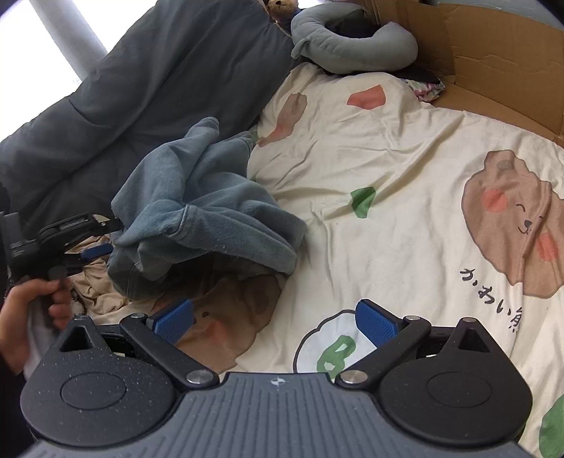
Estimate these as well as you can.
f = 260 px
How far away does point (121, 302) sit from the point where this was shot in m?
0.408
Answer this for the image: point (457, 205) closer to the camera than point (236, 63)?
yes
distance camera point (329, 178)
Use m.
0.383
